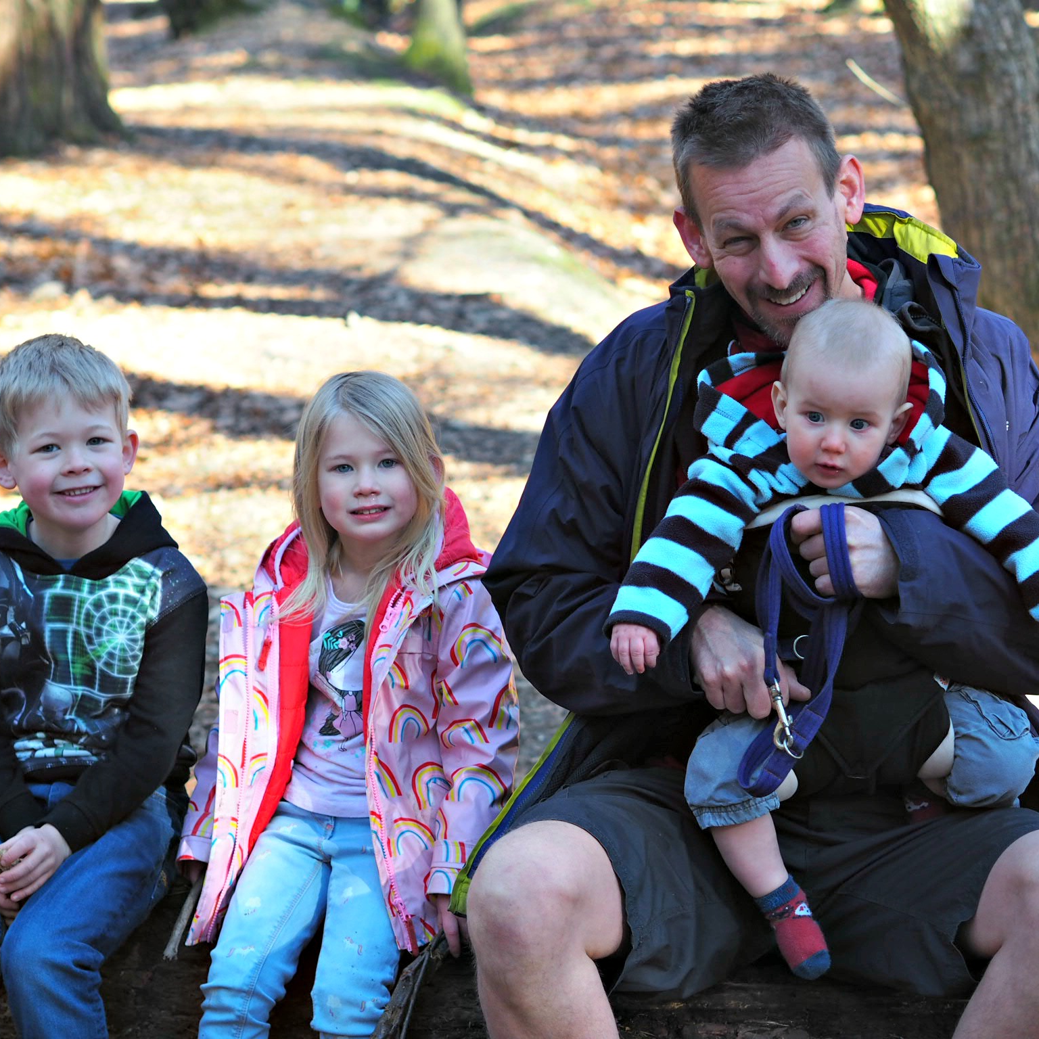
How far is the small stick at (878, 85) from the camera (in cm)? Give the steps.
Endpoints: (845, 59), (907, 108)
True span ≈ 41.5 cm
Span in the image = √((907 - 845)² + (108 - 59)²) = 79 px
Focal length ≈ 1260 px
Distance = focal length · true span / span in the image = 1260 · 41.5 / 79 = 661.9 cm
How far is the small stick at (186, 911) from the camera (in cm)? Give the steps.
Endpoints: (203, 872), (169, 960)
True span ≈ 22.9 cm
Span in the image = √((203 - 169)² + (960 - 872)²) = 94 px
Distance = focal length · true span / span in the image = 1260 · 22.9 / 94 = 307.0 cm
